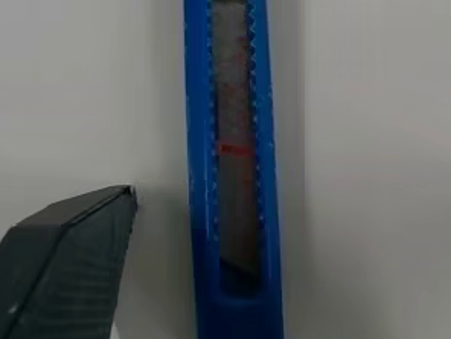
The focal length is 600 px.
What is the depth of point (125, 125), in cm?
10.3
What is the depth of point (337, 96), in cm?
10.9
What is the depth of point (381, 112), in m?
0.110
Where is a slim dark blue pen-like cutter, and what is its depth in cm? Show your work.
Position in the image: (229, 60)
Endpoints: (186, 86), (269, 82)
Span in the image = sqrt((269 - 186)**2 + (86 - 82)**2) = 83 px
Real span ~ 1.4 cm
Depth = focal length * real span / span in the image = 600 * 1.4 / 83 = 10.1 cm
